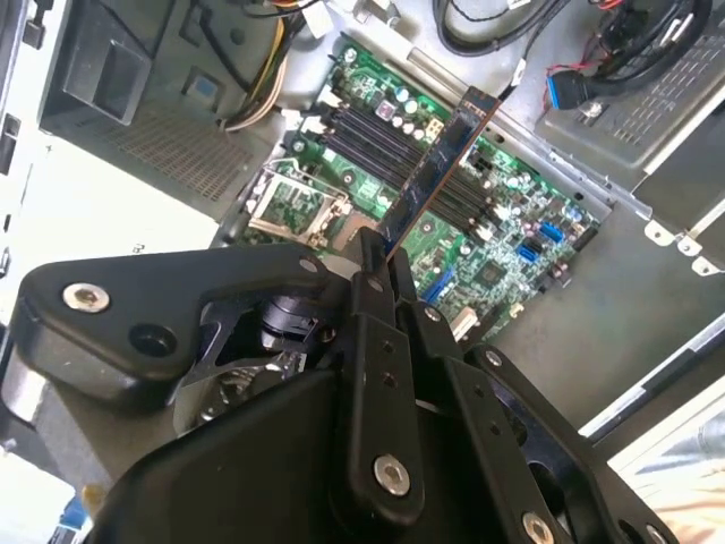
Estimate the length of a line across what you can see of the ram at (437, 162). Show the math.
Real span ~ 5.6 cm
Opposite edges: (384, 239), (486, 94)
Apparent span = sqrt((486 - 384)**2 + (239 - 94)**2) = 177 px
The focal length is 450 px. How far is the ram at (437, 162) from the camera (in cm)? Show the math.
Distance from the camera = focal length * real span / apparent span = 450 * 5.6 / 177 = 14.2 cm
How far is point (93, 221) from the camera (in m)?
0.206
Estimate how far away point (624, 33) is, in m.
0.271
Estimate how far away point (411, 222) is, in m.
0.149
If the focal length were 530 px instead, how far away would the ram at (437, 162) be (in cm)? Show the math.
Distance from the camera = focal length * real span / apparent span = 530 * 5.6 / 177 = 16.8 cm
